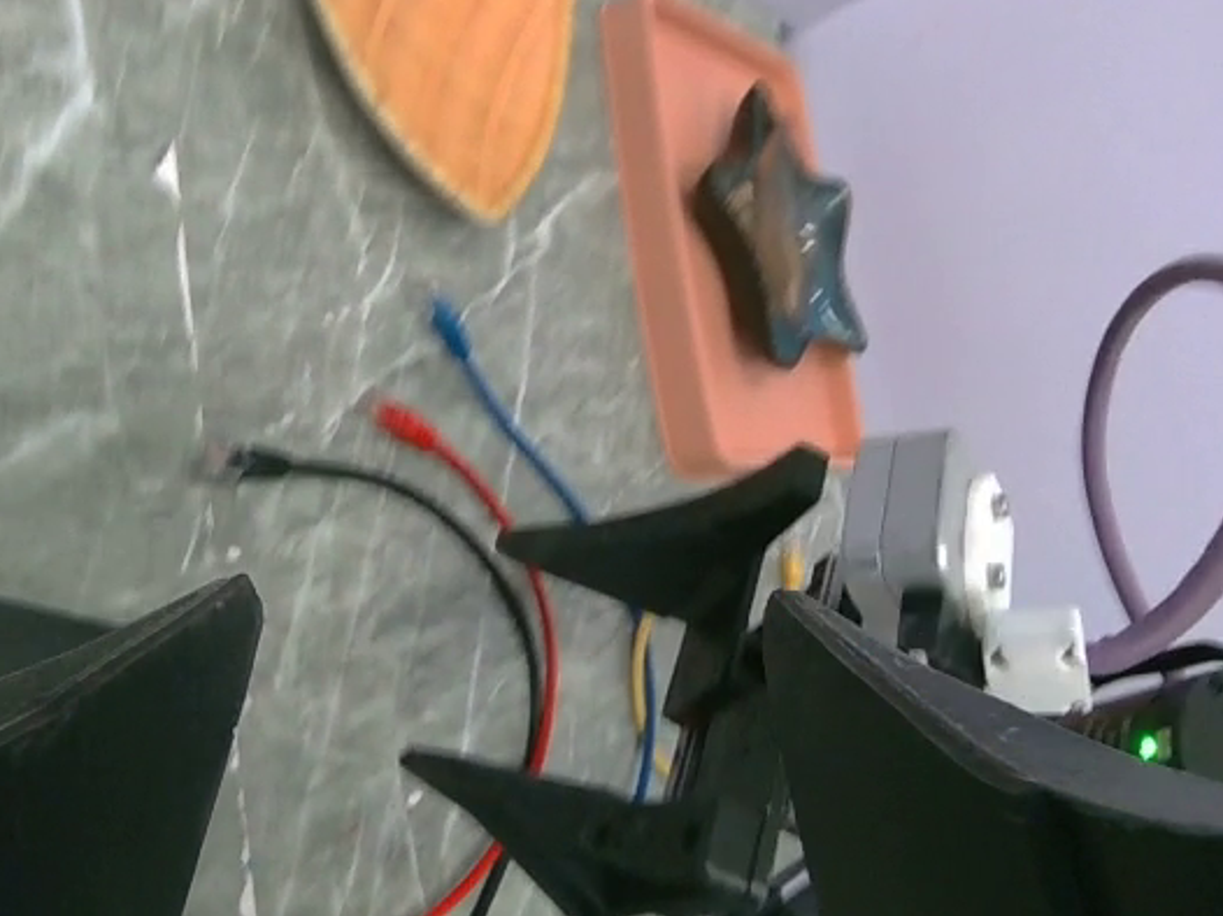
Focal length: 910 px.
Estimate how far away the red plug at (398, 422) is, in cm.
45.5
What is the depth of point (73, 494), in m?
0.333
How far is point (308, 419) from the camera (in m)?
0.410
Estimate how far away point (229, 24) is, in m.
0.411
